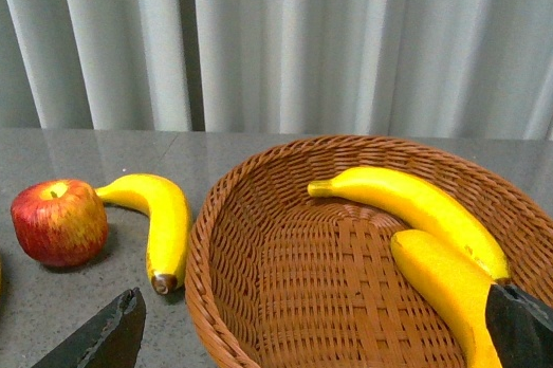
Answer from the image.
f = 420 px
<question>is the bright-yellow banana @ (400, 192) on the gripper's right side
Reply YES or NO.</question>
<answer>YES</answer>
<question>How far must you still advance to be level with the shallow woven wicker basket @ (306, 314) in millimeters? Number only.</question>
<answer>142</answer>
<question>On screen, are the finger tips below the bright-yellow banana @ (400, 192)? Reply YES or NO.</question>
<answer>YES</answer>
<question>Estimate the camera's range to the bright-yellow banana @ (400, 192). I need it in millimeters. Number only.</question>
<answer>385</answer>
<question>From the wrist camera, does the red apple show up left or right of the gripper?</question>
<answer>left</answer>
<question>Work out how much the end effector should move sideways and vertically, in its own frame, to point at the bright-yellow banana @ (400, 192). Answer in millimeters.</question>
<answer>112 to the right, then 115 down</answer>
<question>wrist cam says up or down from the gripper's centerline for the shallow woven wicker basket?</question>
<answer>down</answer>
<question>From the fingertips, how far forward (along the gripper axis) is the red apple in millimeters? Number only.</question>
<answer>200</answer>
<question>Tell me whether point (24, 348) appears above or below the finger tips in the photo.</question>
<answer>below</answer>
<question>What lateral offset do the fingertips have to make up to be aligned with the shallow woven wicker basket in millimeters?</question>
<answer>18 to the right</answer>
